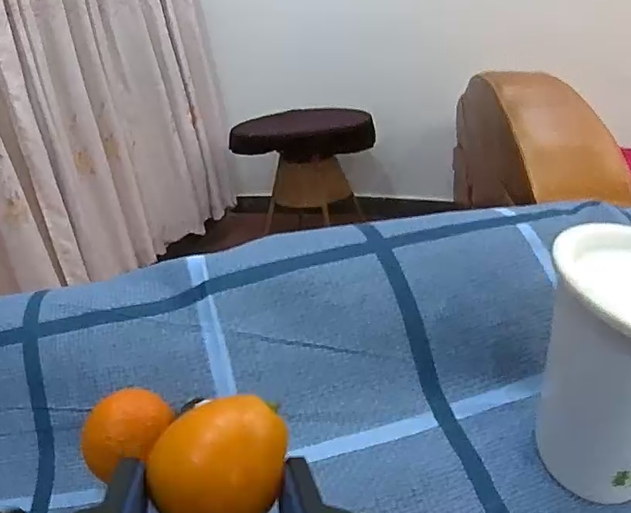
Find the distance between the spot at pixel <564, 71> and the camera.
Answer: 2.09 m.
ok so the spot at pixel <554, 493> and the spot at pixel <339, 95>, which one is further away from the camera in this shot
Answer: The spot at pixel <339, 95>.
What is the distance between the camera and the spot at pixel <206, 203>?
Answer: 2.32 m.
